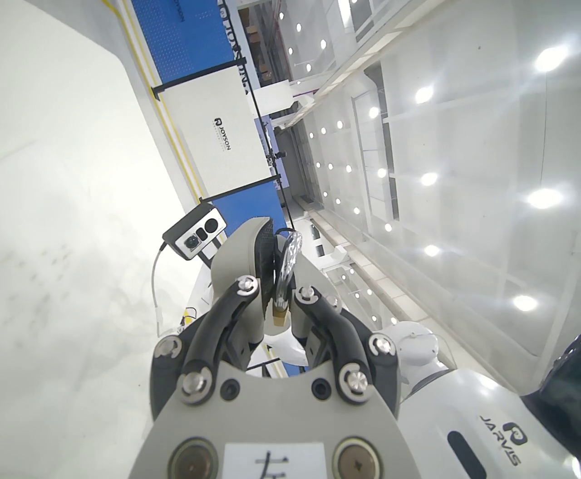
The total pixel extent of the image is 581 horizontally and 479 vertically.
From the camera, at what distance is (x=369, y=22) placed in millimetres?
7476

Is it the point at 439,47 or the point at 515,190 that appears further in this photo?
the point at 439,47

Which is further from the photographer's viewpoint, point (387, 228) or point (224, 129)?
point (387, 228)

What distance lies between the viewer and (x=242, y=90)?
2686mm

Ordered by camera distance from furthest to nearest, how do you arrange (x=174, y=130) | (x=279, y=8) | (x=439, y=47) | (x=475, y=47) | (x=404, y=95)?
(x=279, y=8) > (x=404, y=95) > (x=439, y=47) > (x=475, y=47) > (x=174, y=130)

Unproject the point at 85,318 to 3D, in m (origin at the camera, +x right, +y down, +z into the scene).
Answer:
(-0.238, 0.095, 0.247)

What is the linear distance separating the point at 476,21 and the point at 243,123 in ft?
24.003

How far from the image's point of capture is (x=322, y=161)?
1196.8 centimetres

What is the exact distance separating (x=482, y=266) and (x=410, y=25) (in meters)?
8.110

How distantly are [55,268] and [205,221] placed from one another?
0.176 metres

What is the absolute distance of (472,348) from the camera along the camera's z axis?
7763 mm

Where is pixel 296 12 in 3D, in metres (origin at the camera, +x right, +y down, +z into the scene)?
(0.635, -10.428, 9.267)

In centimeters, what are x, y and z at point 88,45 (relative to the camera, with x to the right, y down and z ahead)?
(-38.3, -38.4, 37.7)

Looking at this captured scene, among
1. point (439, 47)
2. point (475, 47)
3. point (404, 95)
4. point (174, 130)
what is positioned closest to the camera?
point (174, 130)

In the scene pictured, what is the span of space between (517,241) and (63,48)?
891.1 centimetres

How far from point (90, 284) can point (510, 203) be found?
28.347 feet

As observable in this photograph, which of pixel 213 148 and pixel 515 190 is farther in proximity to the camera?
pixel 515 190

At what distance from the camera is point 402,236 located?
9479 mm

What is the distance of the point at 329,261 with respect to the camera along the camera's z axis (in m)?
11.271

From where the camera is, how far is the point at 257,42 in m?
10.041

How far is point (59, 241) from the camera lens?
24.0 centimetres

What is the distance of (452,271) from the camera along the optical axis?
7787 mm

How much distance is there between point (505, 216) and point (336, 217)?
715.8cm
